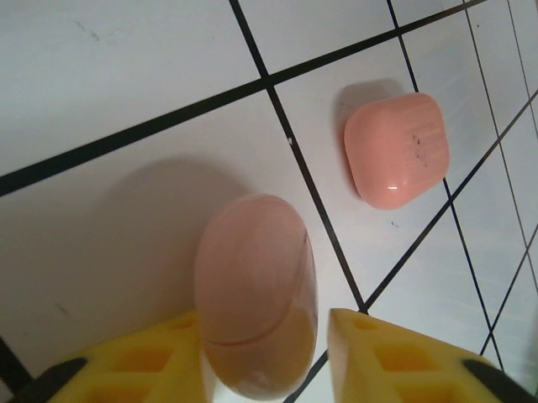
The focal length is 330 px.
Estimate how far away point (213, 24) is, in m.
0.104
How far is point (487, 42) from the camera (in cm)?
24.9
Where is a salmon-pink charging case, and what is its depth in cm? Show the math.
Location: (395, 138)
Edge pixels: (385, 100), (409, 201)
Span in the image = √((409 − 385)² + (201 − 100)²) = 104 px
Actual span ≈ 4.2 cm
Distance = focal length × actual span / span in the image = 330 × 4.2 / 104 = 13.3 cm
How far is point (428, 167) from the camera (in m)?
0.142
